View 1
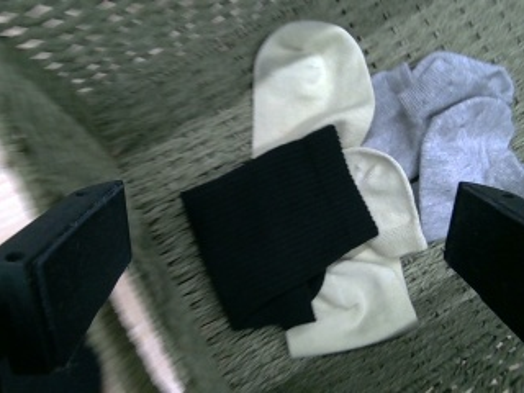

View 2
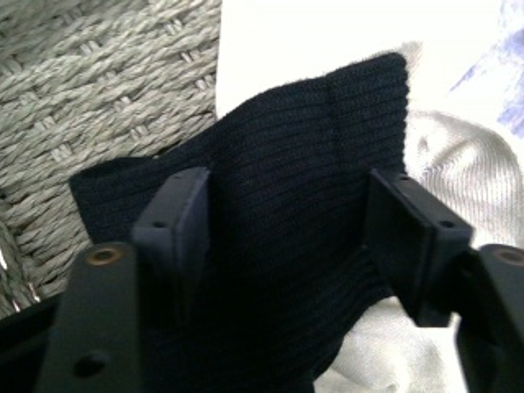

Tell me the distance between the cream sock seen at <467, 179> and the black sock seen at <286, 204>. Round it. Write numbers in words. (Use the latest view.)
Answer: Five centimetres
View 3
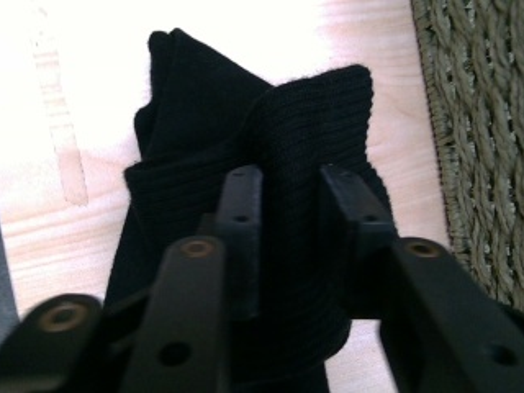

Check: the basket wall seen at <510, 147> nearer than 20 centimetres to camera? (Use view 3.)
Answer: Yes
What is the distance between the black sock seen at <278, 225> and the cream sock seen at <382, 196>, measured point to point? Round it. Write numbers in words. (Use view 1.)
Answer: Six centimetres
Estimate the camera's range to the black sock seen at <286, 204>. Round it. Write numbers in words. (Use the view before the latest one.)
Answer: Nine centimetres
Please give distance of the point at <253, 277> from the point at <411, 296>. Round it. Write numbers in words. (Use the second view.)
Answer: Four centimetres
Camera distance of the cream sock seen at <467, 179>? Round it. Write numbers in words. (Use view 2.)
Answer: Ten centimetres
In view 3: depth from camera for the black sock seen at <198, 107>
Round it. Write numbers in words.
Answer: Sixteen centimetres
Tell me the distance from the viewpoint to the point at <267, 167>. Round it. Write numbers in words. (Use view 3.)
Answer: Twelve centimetres
